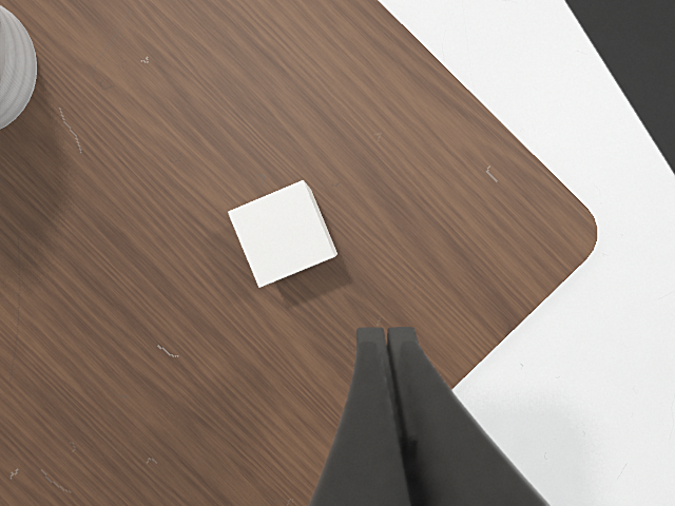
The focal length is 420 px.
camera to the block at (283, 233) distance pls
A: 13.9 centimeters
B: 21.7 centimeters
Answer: A
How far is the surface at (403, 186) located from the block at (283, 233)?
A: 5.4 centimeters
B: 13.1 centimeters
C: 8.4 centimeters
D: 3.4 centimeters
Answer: A
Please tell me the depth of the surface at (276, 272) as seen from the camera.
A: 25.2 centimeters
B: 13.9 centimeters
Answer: B
